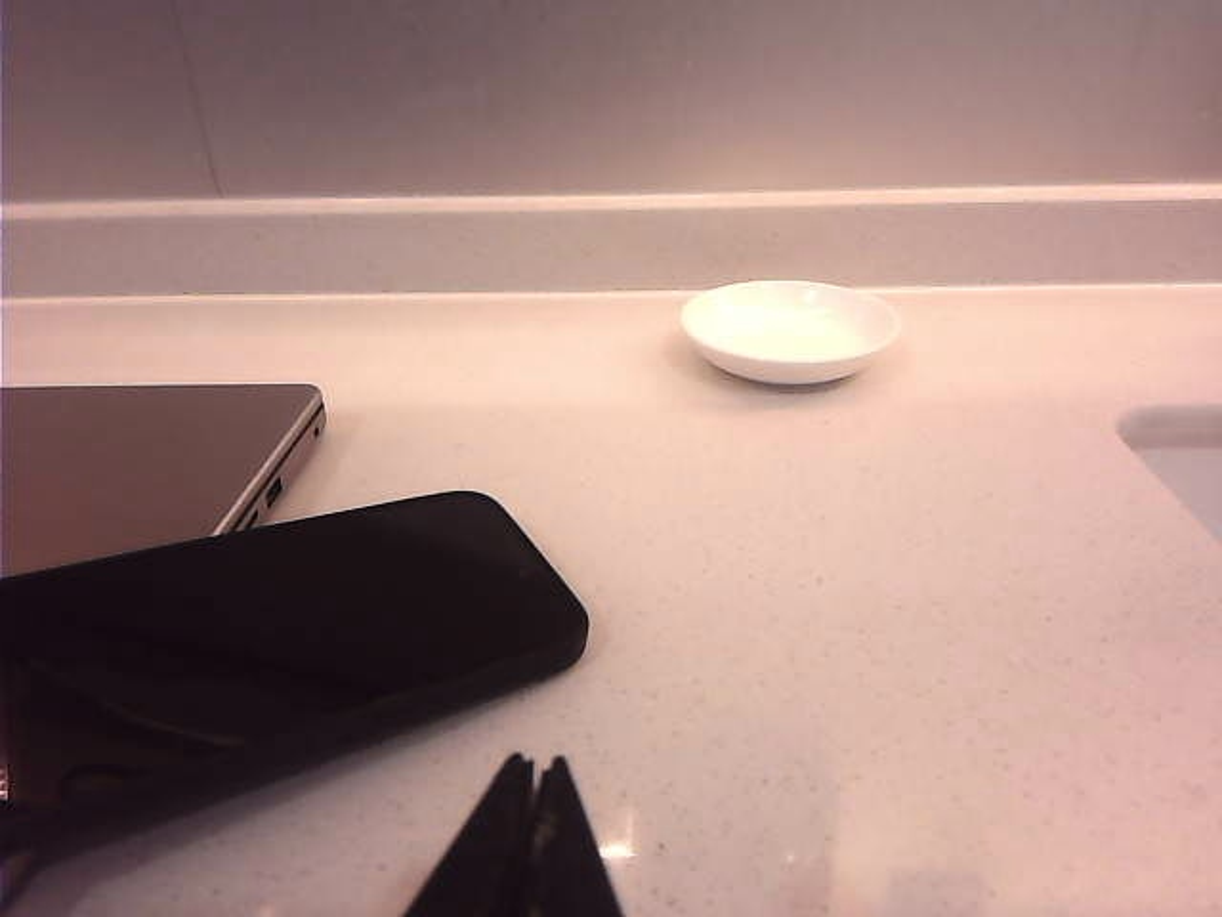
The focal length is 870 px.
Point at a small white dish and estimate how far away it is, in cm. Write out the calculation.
Location: (793, 331)
Edge pixels: (684, 334), (898, 334)
Span in pixels = 898 - 684 = 214 px
Actual span ≈ 9.7 cm
Distance = focal length · actual span / span in pixels = 870 · 9.7 / 214 = 39.4 cm
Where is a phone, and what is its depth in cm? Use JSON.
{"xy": [270, 619], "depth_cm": 22.9}
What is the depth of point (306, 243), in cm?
49.5
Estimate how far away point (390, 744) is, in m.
0.220
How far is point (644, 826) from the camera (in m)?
0.199
